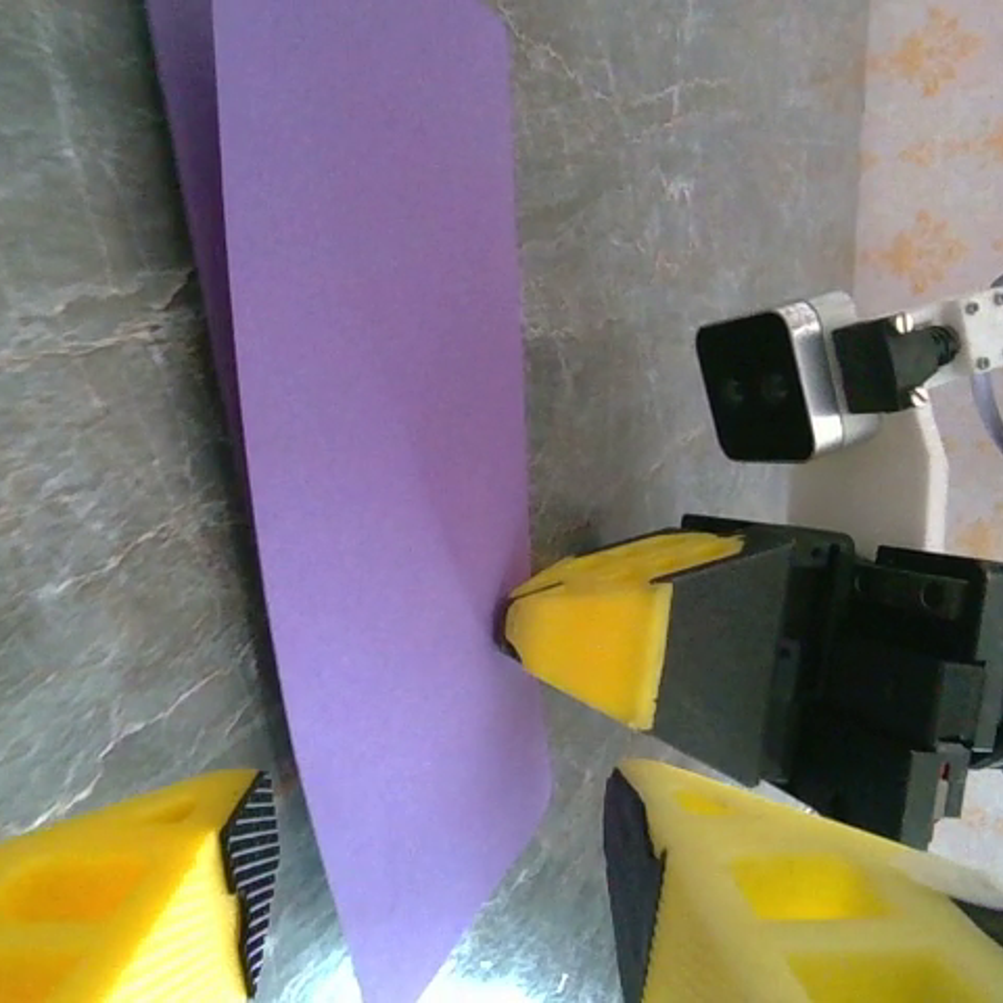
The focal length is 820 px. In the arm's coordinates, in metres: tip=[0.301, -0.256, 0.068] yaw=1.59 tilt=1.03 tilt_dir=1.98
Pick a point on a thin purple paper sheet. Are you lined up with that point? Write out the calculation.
Thin purple paper sheet: at (362, 109)
Where the gripper would land if it went straight down: (140, 715)
Gap right in the picture: about 0.051 m
Gap up in the picture: about 0.100 m
Picture right, in the arm's axes = (cos(yaw), sin(yaw)) = (cos(1.59), sin(1.59)) = (-0.019, 1.000)
Picture up, in the arm's axes = (-sin(yaw), cos(yaw)) = (-1.000, -0.019)
Move = gap right * picture right + gap up * picture up = 0.051 * (-0.019, 1.000) + 0.100 * (-1.000, -0.019) = (-0.101, 0.049) m
Goal = tip + move = (0.301, -0.256) + (-0.101, 0.049) = (0.200, -0.207) m
Length of the move = sqrt((-0.101)^2 + 0.049^2) = 0.112 m
Lined up (within 0.02 m)? 0.112 >= 0.02, so no
